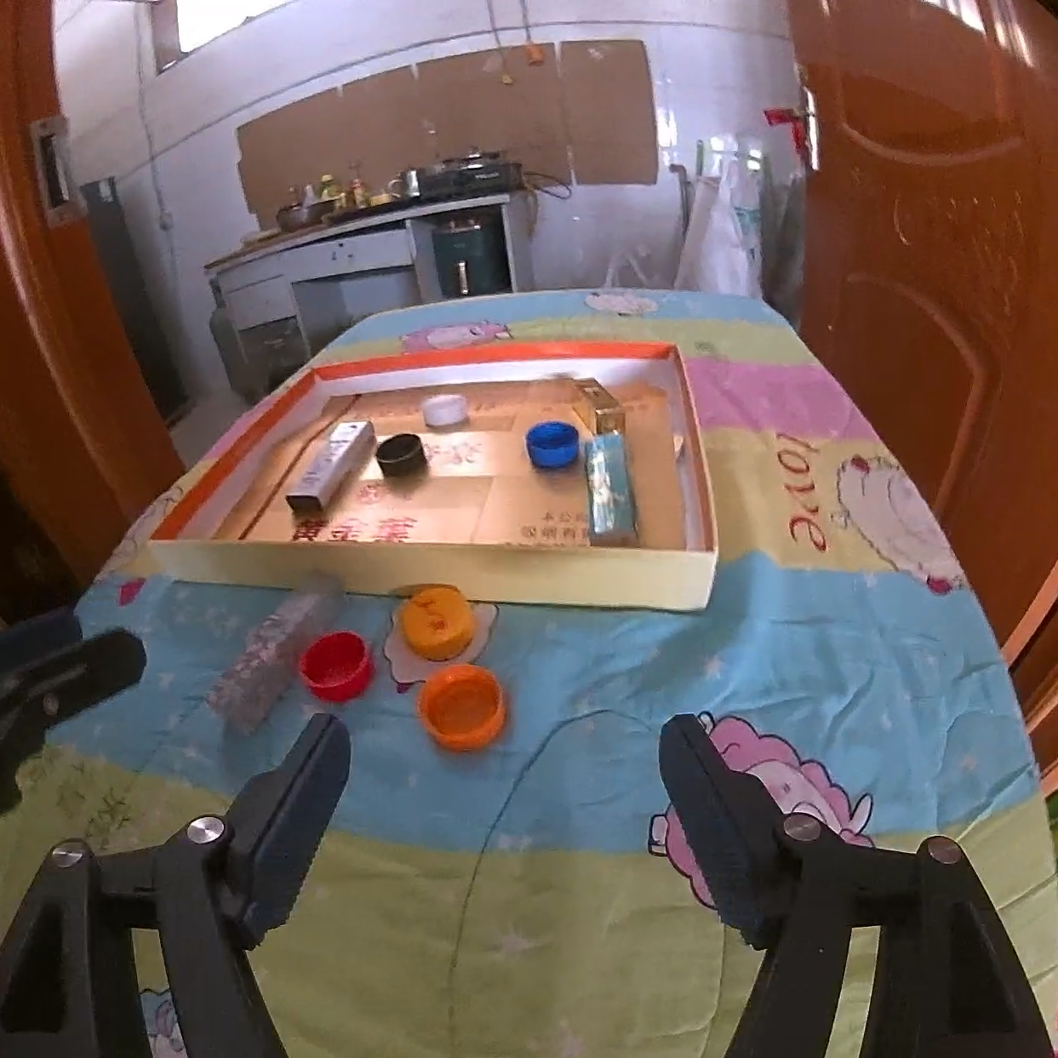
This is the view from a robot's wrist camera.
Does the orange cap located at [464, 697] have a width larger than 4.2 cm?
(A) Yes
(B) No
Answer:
B
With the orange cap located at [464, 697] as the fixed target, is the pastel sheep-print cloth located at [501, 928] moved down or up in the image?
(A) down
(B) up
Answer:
B
